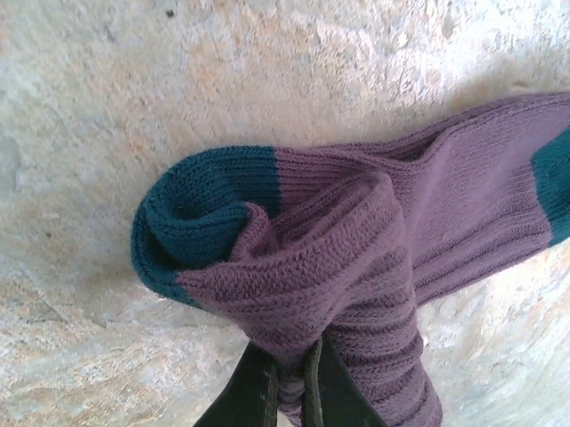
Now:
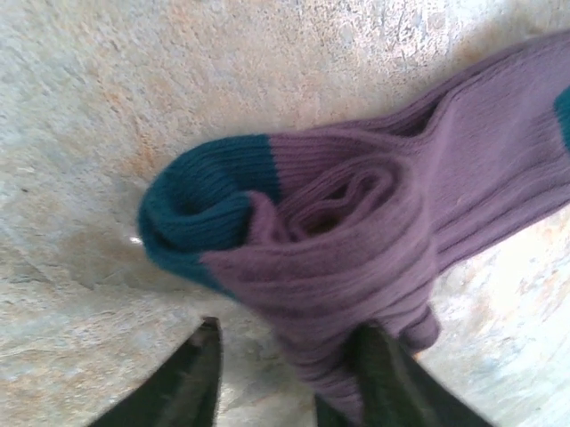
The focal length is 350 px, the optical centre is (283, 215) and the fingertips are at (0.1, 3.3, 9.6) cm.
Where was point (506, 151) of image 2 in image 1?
[489, 195]
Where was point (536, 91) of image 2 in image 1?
[520, 142]
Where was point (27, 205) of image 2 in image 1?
[49, 248]
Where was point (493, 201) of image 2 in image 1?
[472, 242]
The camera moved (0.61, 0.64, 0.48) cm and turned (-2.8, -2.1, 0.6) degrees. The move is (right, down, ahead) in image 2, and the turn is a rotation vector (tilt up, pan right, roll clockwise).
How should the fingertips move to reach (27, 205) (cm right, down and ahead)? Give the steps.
Same point in image 1: (49, 248)
Lens distortion: small
Without the rotation = (49, 248) rotated by (2.8, 2.1, -0.6) degrees = (68, 233)
Parallax in x = 68 - 27 = 41 px
Pixels from centre = 68 - 283 = -215 px
Depth = (focal length × move right - pixels from centre × move ahead) / parallax = (350 × 0.61 - (-215) × 0.48) / 41 = (213.5 - (-103.2)) / 41 = 316.7 / 41 = 7.7 cm
Right of the camera = (x - centre x) × depth / focal length = (27 - 283) × 7.7 / 350 = -5.6 cm
Down from the camera = (y - centre y) × depth / focal length = (205 - 215) × 7.7 / 350 = -0.2 cm
From the fingertips = (right, down, depth) - fingertips = (-5.6, -0.2, 7.7) - (0.1, 3.3, 9.6) = (-5.7, -3.5, -1.9) cm
Between the fingers? no
